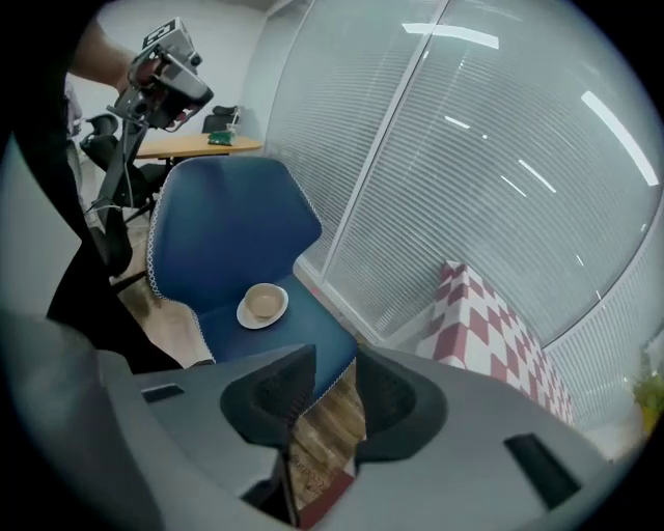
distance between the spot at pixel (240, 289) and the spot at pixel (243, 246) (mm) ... 155
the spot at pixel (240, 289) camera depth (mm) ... 443
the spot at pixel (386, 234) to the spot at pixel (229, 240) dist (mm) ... 642
